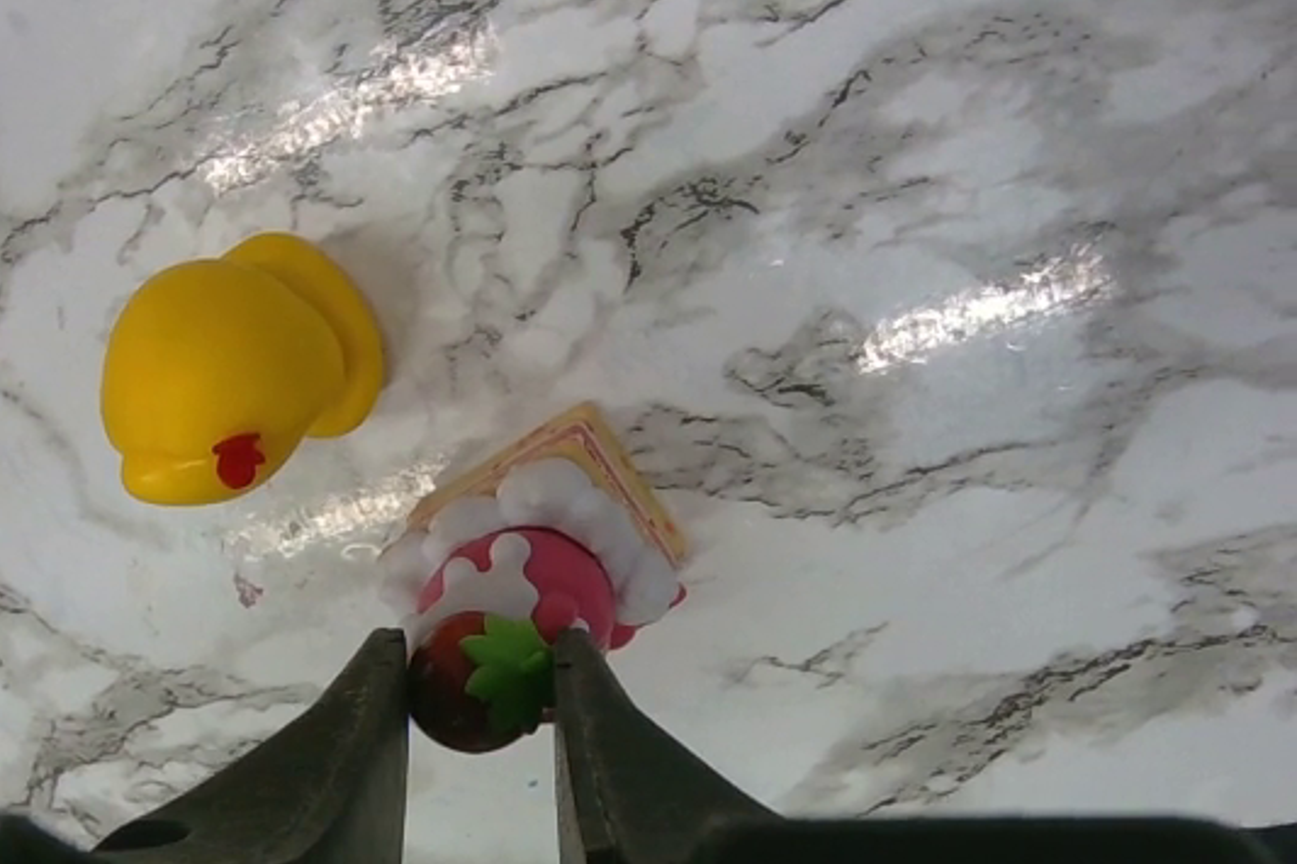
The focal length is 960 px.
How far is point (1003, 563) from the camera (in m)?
0.187
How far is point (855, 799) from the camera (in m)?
0.217
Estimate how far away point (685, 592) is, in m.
0.202
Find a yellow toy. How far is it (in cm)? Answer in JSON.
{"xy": [244, 354], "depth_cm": 14.9}
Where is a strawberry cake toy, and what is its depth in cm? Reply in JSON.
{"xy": [553, 541], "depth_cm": 16.4}
